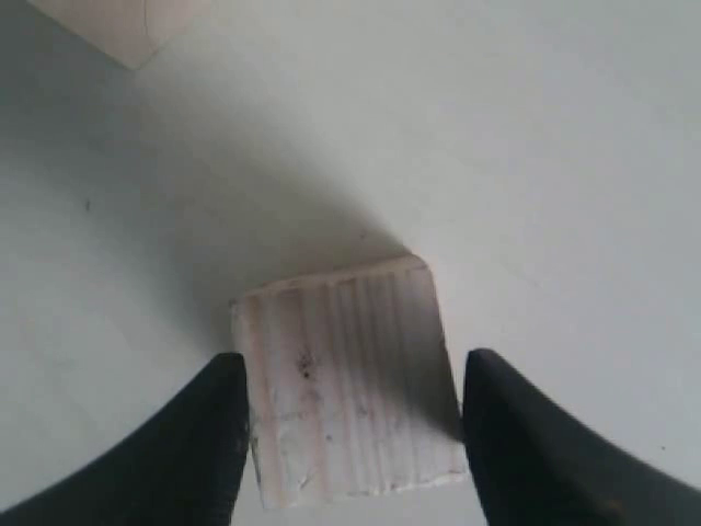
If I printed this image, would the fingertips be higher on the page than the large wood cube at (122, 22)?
no
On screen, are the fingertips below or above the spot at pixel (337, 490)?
above
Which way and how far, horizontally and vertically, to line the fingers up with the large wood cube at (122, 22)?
left: 6.5 centimetres; up: 7.8 centimetres
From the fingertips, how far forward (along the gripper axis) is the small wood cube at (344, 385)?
0.7 centimetres
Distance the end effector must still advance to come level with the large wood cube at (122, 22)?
6.6 centimetres
